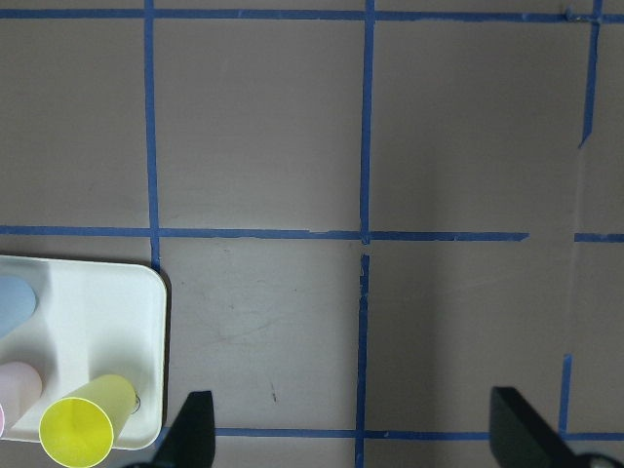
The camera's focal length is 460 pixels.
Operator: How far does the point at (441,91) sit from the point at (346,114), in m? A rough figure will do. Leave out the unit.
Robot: 0.10
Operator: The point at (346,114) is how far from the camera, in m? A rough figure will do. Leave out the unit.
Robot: 0.49
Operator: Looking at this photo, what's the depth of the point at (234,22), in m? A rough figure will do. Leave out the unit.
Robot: 0.48
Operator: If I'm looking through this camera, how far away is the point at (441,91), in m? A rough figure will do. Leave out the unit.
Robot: 0.49
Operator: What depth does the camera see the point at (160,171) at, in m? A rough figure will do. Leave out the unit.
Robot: 0.50
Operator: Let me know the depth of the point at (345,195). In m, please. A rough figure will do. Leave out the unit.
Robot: 0.51
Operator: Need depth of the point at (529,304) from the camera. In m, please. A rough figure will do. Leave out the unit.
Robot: 0.53
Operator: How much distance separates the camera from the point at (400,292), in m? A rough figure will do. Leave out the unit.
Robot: 0.53
